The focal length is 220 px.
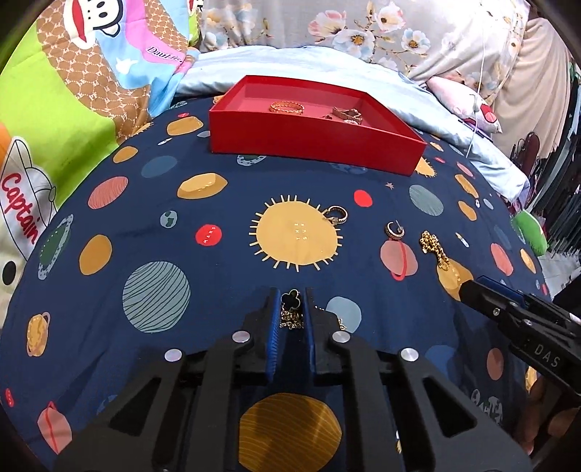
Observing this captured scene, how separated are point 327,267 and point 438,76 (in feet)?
4.453

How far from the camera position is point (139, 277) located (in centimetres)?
11.9

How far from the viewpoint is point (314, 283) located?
0.139 m

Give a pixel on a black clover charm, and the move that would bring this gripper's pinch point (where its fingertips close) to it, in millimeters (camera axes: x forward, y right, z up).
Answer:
[290,300], offset (-3, 0, -3)

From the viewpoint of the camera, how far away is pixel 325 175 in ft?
0.702

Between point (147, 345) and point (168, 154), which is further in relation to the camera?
point (168, 154)

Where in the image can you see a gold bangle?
(286, 107)

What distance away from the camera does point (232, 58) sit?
58.1cm

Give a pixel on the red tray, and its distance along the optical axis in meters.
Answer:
(312,142), 0.212 meters

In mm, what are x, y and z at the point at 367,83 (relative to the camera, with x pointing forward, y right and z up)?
(551, 241, 478)

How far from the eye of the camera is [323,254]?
155 mm

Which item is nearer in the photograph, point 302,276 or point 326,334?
point 326,334

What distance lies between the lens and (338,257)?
0.507ft

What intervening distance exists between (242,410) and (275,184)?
0.568 feet

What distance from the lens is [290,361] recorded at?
0.105m

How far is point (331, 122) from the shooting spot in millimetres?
194

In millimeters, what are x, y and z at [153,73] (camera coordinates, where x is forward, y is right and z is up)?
(281, -262, 310)

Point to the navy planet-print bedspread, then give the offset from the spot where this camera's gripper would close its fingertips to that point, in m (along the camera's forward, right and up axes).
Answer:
(152, 232), offset (0.013, -0.102, 0.037)

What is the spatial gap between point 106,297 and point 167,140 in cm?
21.3

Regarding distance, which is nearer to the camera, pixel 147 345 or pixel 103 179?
pixel 147 345

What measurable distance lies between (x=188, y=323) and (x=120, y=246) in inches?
3.25
